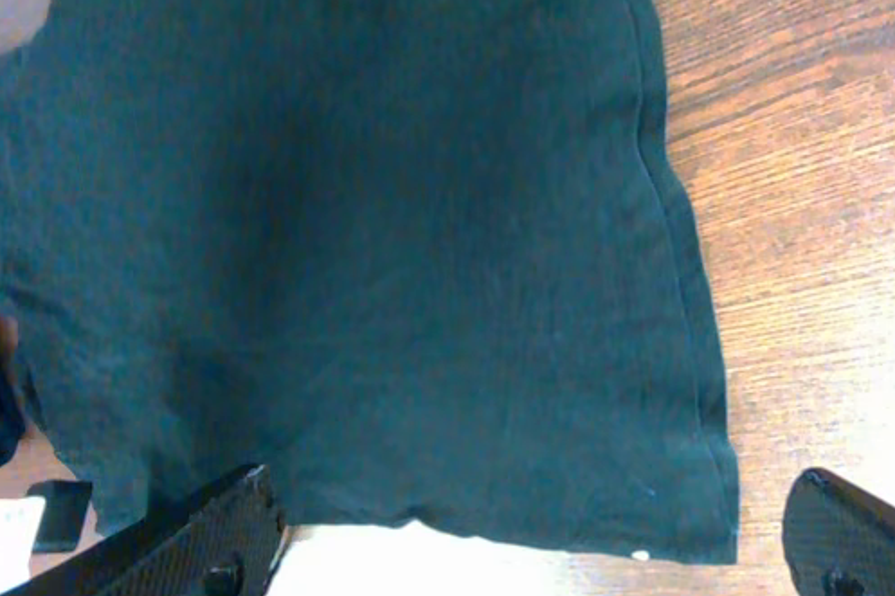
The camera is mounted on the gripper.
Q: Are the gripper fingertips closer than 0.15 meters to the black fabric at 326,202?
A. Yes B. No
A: B
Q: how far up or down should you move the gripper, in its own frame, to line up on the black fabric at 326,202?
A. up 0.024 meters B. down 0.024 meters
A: B
